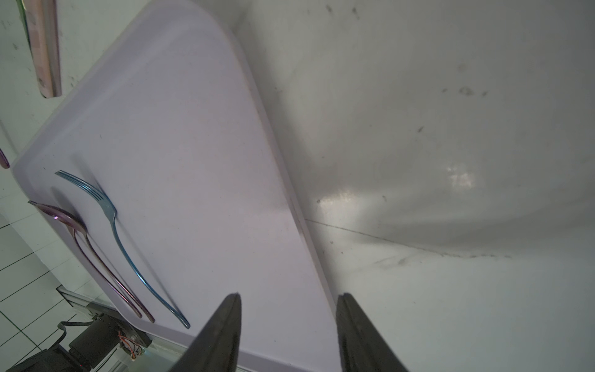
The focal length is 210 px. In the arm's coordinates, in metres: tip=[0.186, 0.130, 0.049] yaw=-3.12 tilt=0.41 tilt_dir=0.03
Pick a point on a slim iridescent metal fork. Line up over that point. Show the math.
Slim iridescent metal fork: pixel (90, 189)
Going straight down, the gripper lands at: (314, 256)
Gap right in the picture ≈ -0.217 m
Gap up in the picture ≈ -0.002 m
Picture right, in the arm's axes = (cos(yaw), sin(yaw)) = (cos(-3.12), sin(-3.12)) = (-1.000, -0.022)
Picture up, in the arm's axes = (-sin(yaw), cos(yaw)) = (0.022, -1.000)
Move = gap right × picture right + gap up × picture up = -0.217 × (-1.000, -0.022) + (-0.002) × (0.022, -1.000) = (0.217, 0.007) m
New position = tip + move = (0.186, 0.130) + (0.217, 0.007) = (0.403, 0.137) m
Length of the move = √(0.217² + 0.007²) = 0.217 m
Lined up already (within 0.02 m)? 0.217 ≥ 0.02, so no
